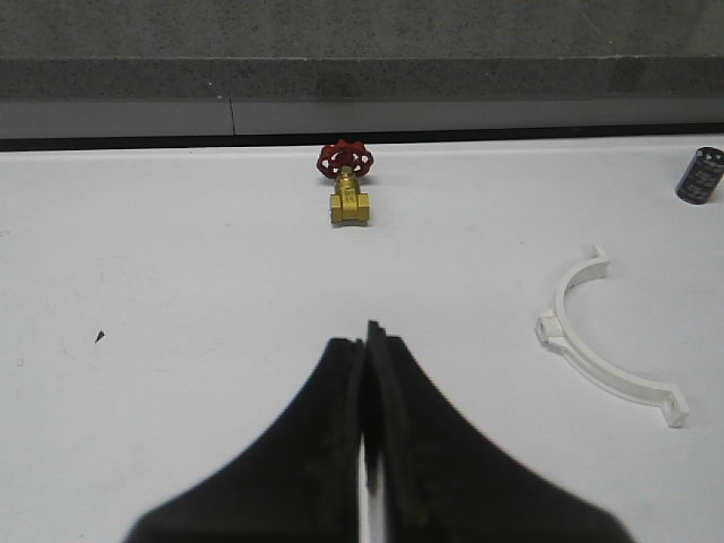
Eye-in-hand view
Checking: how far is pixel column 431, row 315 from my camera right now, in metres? 0.420 metres
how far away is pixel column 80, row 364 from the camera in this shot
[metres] 0.380 metres
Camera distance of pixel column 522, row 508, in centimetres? 6.2 centimetres
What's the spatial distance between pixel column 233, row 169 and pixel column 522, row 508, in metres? 0.511 metres
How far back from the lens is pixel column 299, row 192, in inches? 20.4 inches
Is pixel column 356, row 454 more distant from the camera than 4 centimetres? yes
